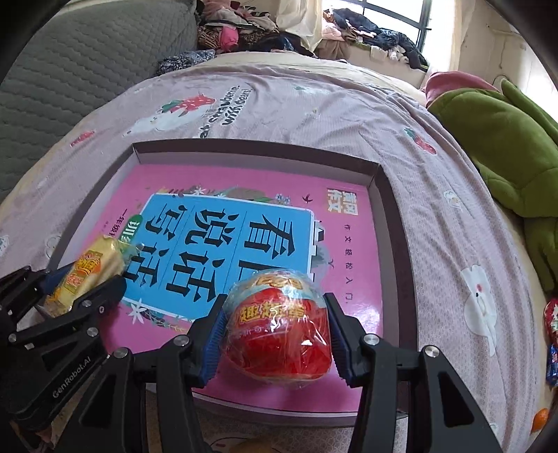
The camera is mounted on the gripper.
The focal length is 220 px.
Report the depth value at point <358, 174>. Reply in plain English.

Looks like 20.7 cm.

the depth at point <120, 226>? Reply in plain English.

17.2 cm or so.

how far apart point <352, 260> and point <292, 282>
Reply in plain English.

Around 8.3 cm, point to point.

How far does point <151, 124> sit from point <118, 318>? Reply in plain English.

Estimated: 32.3 cm.

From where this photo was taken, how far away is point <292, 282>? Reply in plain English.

Roughly 10.0 cm from the viewpoint.

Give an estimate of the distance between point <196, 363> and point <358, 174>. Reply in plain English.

I'd say 21.7 cm.

